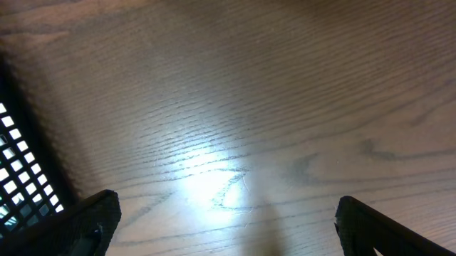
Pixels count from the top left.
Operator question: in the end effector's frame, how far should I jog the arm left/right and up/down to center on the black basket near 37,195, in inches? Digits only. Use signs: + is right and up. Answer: (-6.9, -2.9)
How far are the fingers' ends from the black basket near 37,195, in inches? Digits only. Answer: 8.4
